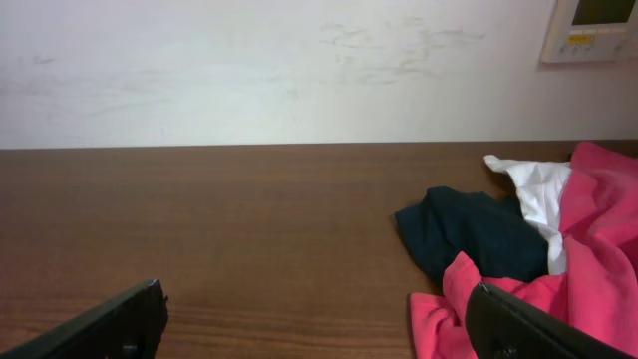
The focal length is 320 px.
gap fingertips the navy cloth at <460, 222> = 12.1 inches.
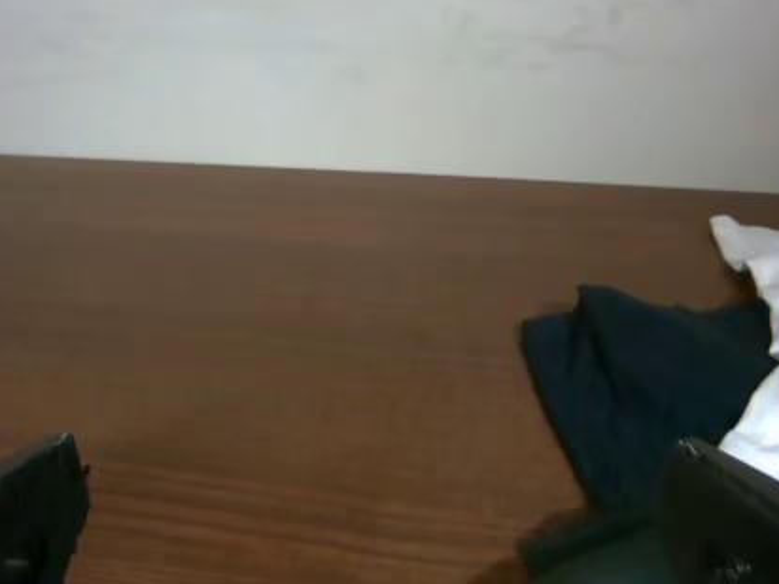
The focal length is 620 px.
gap fingertips the navy cloth at <651, 373> = 11.3 inches.
